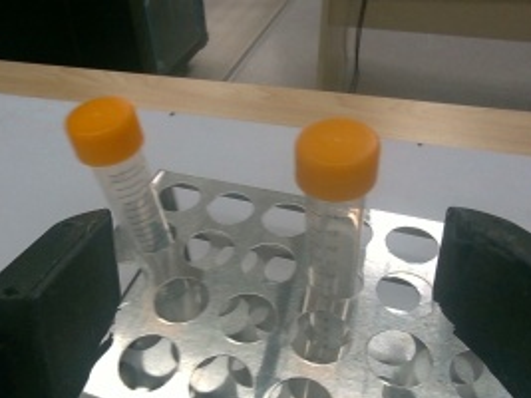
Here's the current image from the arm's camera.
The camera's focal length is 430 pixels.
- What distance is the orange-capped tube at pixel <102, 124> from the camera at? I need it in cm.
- 12.2 cm
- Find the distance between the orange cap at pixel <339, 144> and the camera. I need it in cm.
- 10.5 cm
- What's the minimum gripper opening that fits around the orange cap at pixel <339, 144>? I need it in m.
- 0.019 m
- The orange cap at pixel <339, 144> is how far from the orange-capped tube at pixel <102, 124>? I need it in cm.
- 6.6 cm
